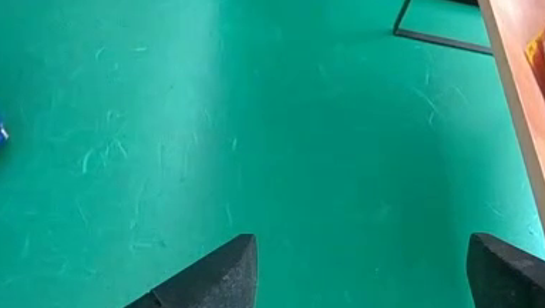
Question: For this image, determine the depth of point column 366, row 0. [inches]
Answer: around 20.9 inches

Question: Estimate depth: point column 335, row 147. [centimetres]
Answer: around 40.0 centimetres

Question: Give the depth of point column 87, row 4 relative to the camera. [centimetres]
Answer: around 45.0 centimetres

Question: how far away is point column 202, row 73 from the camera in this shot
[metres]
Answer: around 0.425 metres

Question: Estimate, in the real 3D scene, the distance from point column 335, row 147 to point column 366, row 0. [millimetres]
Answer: around 221 millimetres

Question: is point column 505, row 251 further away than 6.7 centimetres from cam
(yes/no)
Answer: yes

